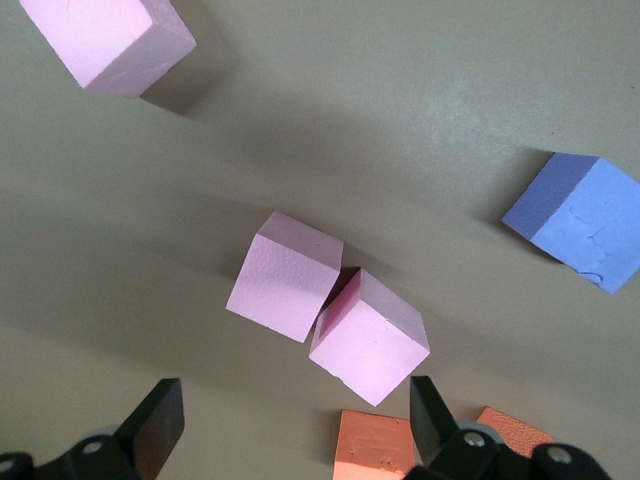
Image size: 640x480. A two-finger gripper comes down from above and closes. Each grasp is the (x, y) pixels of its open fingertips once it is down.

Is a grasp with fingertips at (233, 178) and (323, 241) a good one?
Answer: No

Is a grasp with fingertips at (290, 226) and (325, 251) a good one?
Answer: No

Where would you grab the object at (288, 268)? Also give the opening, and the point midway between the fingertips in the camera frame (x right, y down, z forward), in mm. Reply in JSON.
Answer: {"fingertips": [[240, 250], [339, 297]], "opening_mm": 80, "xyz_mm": [-23, 24, 282]}

